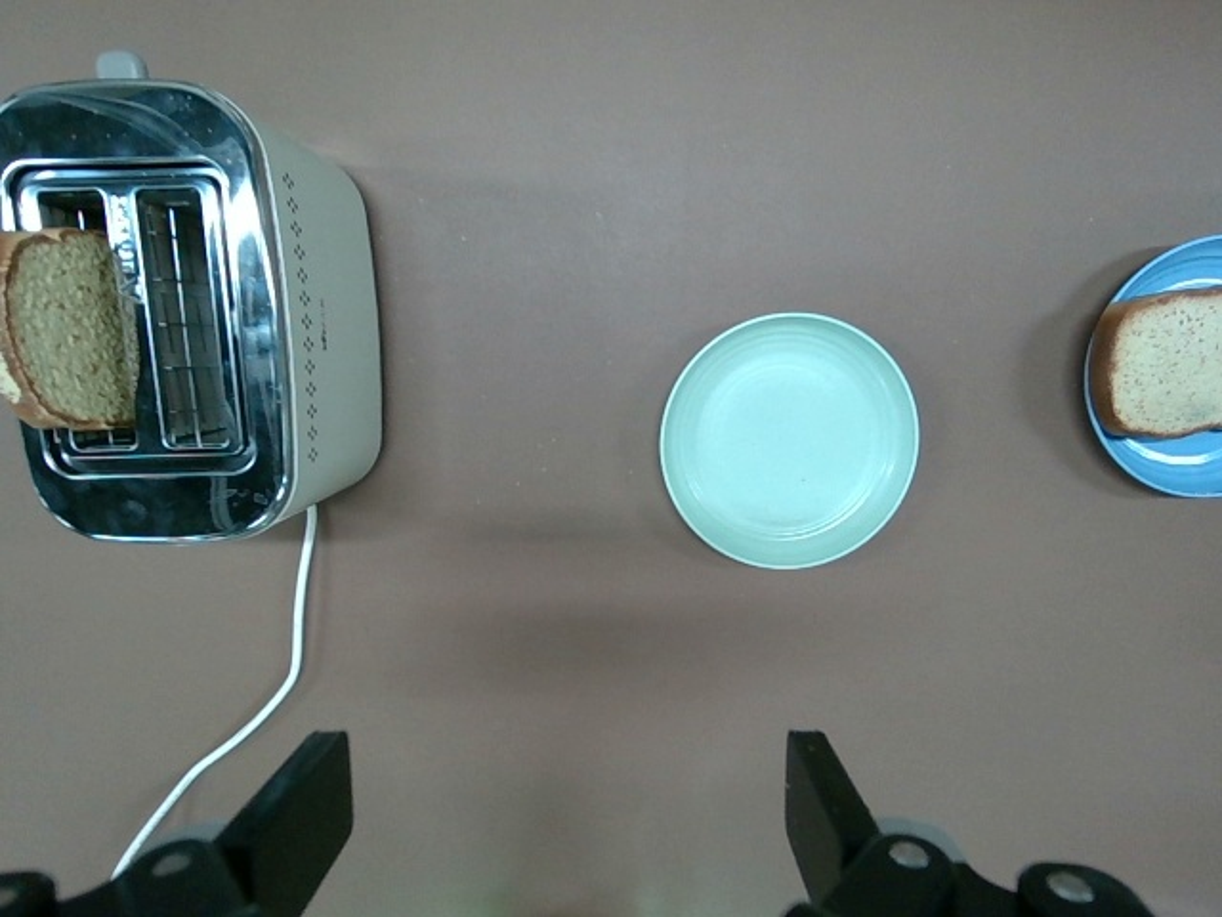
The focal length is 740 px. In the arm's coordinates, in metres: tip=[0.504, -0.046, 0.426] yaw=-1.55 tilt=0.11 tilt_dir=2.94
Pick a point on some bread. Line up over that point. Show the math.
Bread: at (69, 358)
Where the gripper would land: (617, 440)
Gap right in the image: about -0.283 m
Gap up in the image: about 0.079 m
Image right, in the arm's axes = (cos(yaw), sin(yaw)) = (cos(-1.55), sin(-1.55)) = (0.021, -1.000)
Image up, in the arm's axes = (-sin(yaw), cos(yaw)) = (1.000, 0.021)
Move = gap right * image right + gap up * image up = -0.283 * (0.021, -1.000) + 0.079 * (1.000, 0.021) = (0.073, 0.285) m
Goal = tip + move = (0.504, -0.046) + (0.073, 0.285) = (0.577, 0.239) m
Length of the move = sqrt(0.073^2 + 0.285^2) = 0.294 m
Lined up already (within 0.02 m)? 0.294 >= 0.02, so no
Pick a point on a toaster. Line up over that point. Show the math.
Toaster: at (235, 230)
Where the gripper would land: (617, 440)
Gap right in the image: about -0.198 m
Gap up in the image: about 0.145 m
Image right, in the arm's axes = (cos(yaw), sin(yaw)) = (cos(-1.55), sin(-1.55)) = (0.021, -1.000)
Image up, in the arm's axes = (-sin(yaw), cos(yaw)) = (1.000, 0.021)
Move = gap right * image right + gap up * image up = -0.198 * (0.021, -1.000) + 0.145 * (1.000, 0.021) = (0.141, 0.201) m
Goal = tip + move = (0.504, -0.046) + (0.141, 0.201) = (0.645, 0.155) m
Length of the move = sqrt(0.141^2 + 0.201^2) = 0.246 m
Lined up already (within 0.02 m)? 0.246 >= 0.02, so no
